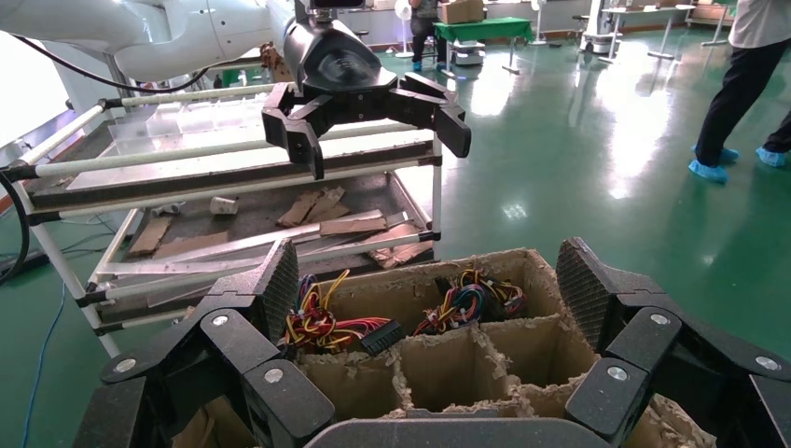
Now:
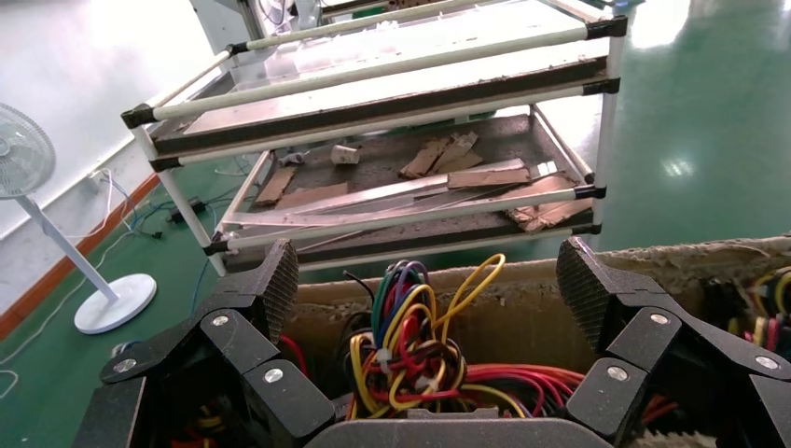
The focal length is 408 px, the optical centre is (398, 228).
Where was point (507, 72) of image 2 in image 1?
[364, 148]
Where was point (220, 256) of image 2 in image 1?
[94, 307]
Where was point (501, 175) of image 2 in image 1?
[364, 223]
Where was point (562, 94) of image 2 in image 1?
[403, 165]
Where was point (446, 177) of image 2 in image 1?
[318, 226]
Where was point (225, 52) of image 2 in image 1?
[97, 107]
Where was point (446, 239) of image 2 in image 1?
[320, 278]
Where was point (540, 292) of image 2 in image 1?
[370, 290]
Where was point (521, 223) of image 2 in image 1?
[380, 262]
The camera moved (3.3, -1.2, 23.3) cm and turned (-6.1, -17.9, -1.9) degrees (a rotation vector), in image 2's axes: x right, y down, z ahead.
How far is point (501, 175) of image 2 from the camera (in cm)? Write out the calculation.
In image 1: (364, 223)
Lens distortion: small
Corrected for the turn = (364, 223) rotated by (6.1, 17.9, 1.9) degrees = (494, 179)
Parallax in x = 494 − 501 = -7 px, too small to triangulate
Depth ≈ 123.3 cm
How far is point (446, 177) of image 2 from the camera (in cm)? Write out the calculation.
In image 1: (318, 226)
Lens distortion: small
Corrected for the turn = (318, 226) rotated by (6.1, 17.9, 1.9) degrees = (448, 182)
Parallax in y = 182 − 177 = 5 px, too small to triangulate
Depth ≈ 129.8 cm
